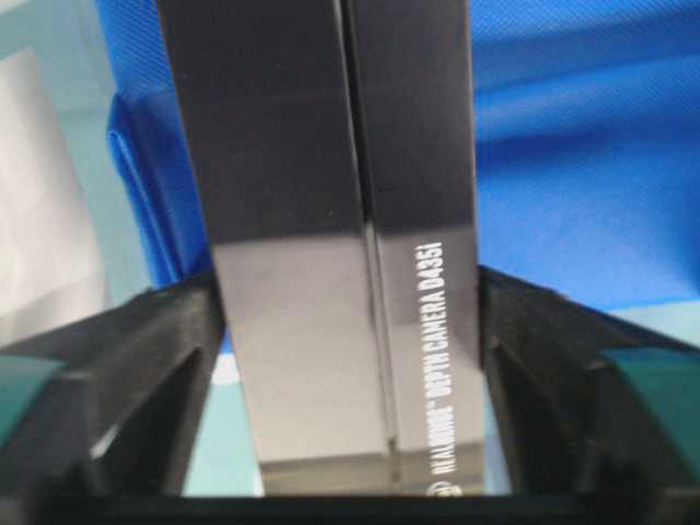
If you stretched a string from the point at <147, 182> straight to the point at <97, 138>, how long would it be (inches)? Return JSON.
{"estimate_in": 1.5}
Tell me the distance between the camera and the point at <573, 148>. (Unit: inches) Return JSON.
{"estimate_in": 9.0}
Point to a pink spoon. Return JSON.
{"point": null}
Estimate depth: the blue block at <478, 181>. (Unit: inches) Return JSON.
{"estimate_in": null}
